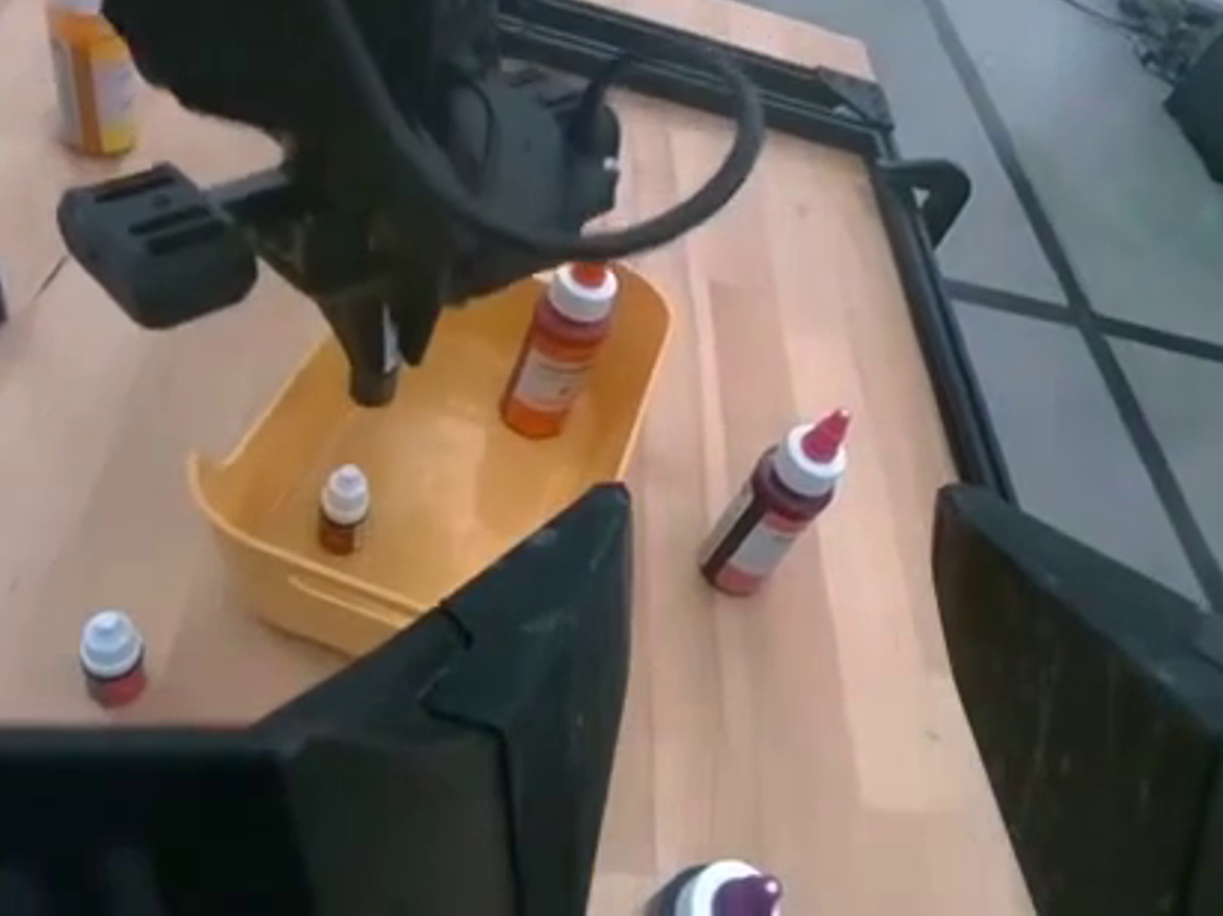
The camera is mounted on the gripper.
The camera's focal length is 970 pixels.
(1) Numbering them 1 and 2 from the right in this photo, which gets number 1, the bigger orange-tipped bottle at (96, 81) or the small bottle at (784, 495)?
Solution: The small bottle.
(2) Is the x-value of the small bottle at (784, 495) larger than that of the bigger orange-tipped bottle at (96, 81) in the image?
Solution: Yes.
